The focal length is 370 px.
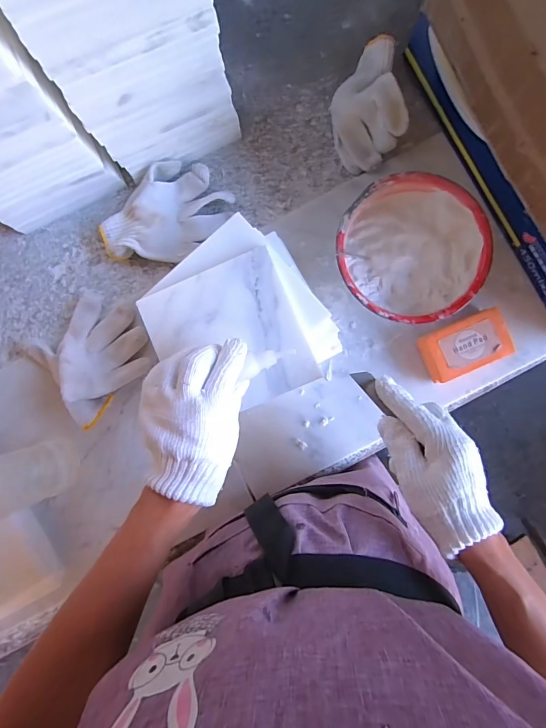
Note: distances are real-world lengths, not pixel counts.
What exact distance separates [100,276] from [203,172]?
0.191 m

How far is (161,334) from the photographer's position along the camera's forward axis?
1.303 ft

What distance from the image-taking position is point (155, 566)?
30.4 centimetres

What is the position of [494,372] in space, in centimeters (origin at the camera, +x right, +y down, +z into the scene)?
(27.0, 1.0, 45.6)

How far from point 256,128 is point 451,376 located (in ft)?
1.319

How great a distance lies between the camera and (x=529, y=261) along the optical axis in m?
0.438

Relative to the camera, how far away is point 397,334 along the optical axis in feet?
1.519

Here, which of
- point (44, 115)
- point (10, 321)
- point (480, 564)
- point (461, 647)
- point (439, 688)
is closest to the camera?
point (439, 688)

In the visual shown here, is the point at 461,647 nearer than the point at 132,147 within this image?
Yes

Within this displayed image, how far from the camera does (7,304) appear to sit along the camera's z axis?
50.0 cm

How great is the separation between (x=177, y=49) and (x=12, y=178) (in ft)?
0.745

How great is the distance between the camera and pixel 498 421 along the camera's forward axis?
3.786ft

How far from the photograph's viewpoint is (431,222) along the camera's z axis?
0.434 metres

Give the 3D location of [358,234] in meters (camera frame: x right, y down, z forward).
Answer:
(0.099, -0.151, 0.435)

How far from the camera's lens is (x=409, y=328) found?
46.4cm

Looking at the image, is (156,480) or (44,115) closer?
(156,480)

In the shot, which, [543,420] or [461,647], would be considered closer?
[461,647]

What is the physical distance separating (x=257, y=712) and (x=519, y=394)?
1.240 m

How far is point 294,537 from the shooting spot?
12.74 inches

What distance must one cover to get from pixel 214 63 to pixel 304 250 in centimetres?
20.9

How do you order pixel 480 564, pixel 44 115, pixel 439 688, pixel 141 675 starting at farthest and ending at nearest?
pixel 44 115 > pixel 480 564 > pixel 141 675 > pixel 439 688

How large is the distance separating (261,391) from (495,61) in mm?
375

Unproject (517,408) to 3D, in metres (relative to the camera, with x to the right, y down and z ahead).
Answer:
(0.748, 0.135, 1.141)
